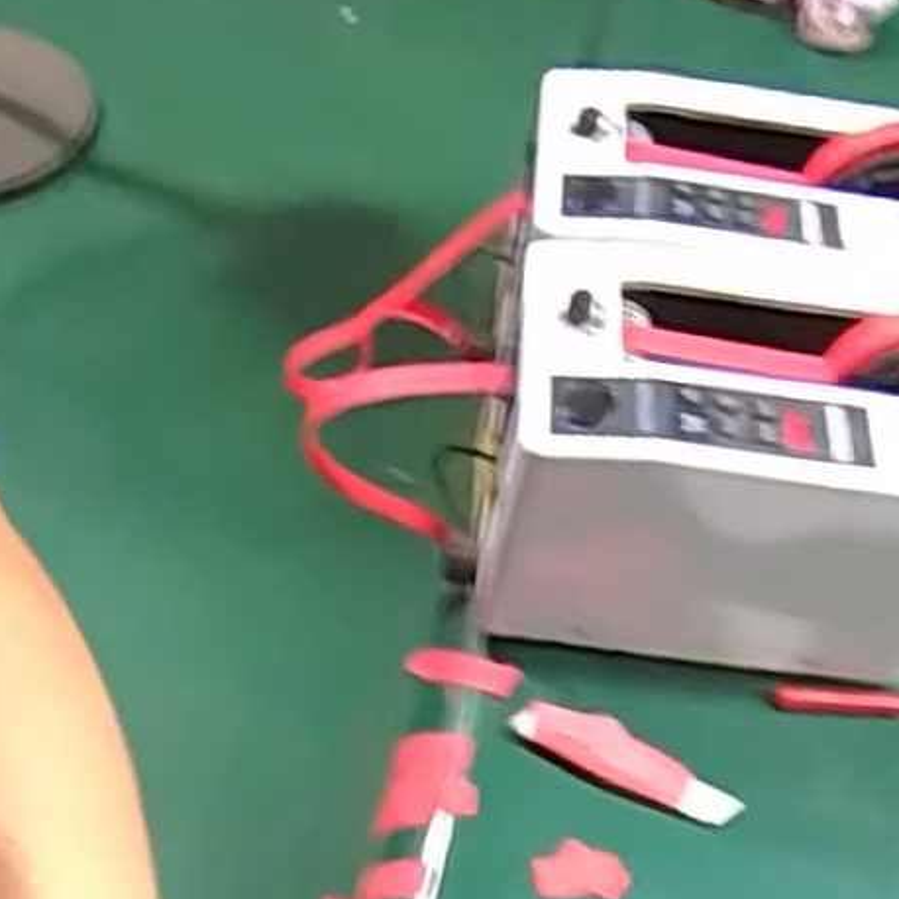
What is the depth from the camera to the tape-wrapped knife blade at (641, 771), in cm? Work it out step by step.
Opposite edges: (524, 706), (732, 821)
Real size across the line of sight ≈ 10.6 cm
Apparent size = √((732 − 524)² + (821 − 706)²) = 238 px
Focal length ≈ 1380 px
Depth = focal length × real size / apparent size = 1380 × 10.6 / 238 = 61.5 cm
